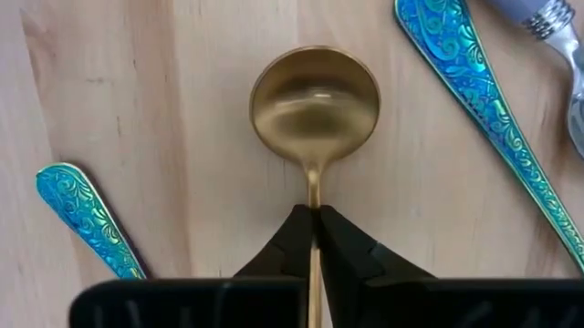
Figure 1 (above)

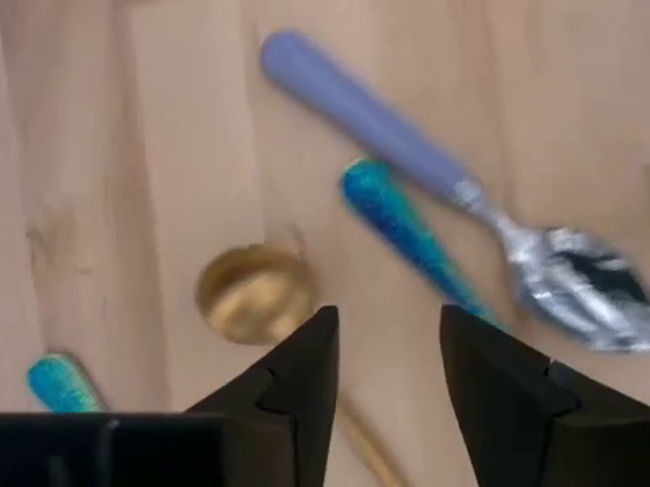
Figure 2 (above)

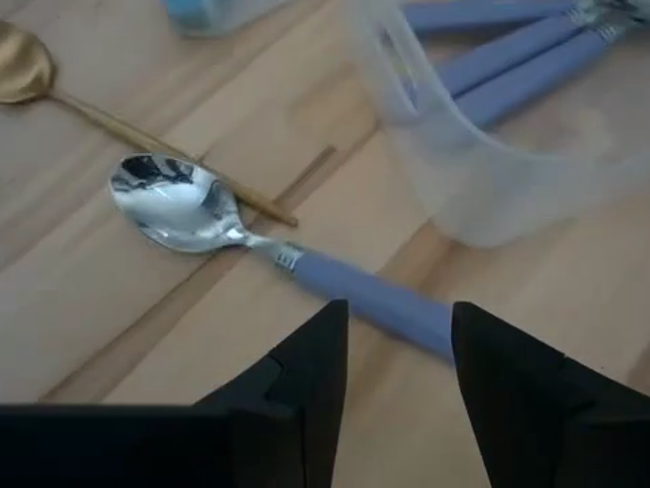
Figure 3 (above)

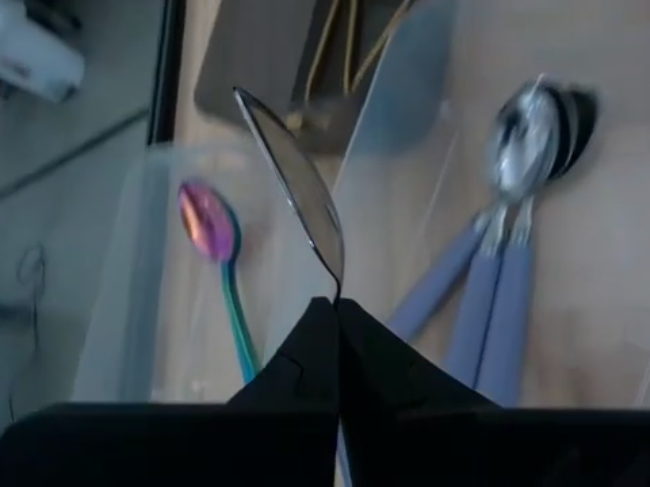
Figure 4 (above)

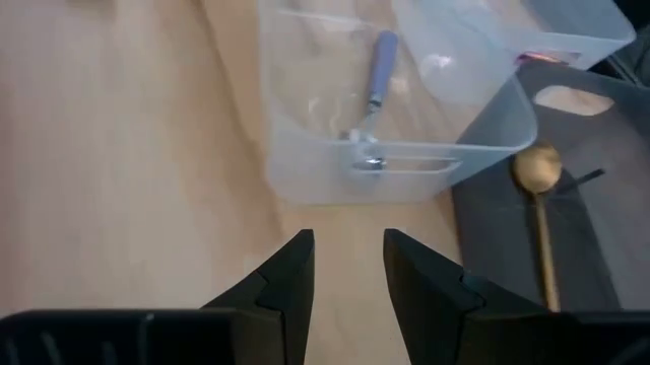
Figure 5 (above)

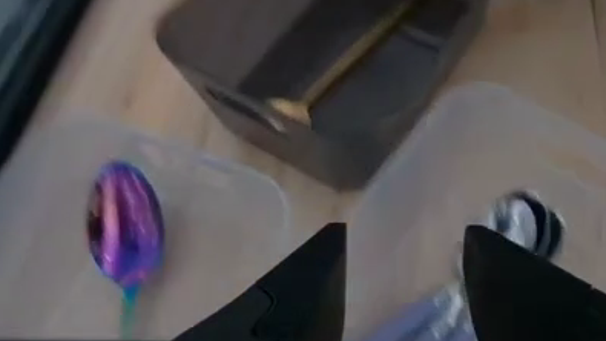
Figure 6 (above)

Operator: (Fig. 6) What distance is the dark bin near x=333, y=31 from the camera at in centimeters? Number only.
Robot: 35.9
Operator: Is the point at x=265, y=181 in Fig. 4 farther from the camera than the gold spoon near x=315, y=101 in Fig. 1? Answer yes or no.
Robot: Yes.
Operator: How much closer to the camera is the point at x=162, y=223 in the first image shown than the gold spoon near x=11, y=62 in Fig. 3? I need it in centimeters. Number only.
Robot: 10.5
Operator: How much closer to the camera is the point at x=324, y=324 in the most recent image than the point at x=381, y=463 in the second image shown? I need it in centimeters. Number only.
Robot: 7.9
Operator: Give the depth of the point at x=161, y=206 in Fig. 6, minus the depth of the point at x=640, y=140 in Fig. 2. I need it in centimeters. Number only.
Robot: 17.0
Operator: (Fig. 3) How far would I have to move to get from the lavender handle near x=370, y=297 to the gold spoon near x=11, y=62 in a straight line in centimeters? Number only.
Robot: 19.4
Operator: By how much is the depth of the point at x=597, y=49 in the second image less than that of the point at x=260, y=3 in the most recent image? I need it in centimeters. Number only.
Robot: 18.3
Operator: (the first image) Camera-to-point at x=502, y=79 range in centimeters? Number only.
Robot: 9.4
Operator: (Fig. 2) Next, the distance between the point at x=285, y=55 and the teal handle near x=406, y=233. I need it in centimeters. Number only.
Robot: 7.6
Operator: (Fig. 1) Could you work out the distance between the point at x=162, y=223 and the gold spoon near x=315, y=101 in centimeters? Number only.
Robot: 6.9
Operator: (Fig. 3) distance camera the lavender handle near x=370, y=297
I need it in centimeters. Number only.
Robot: 16.4
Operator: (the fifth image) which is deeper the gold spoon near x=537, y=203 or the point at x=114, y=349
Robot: gold spoon near x=537, y=203
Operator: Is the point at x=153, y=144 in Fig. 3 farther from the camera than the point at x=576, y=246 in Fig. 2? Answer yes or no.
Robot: Yes.
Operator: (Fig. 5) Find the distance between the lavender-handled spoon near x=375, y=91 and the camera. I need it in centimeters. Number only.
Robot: 25.8
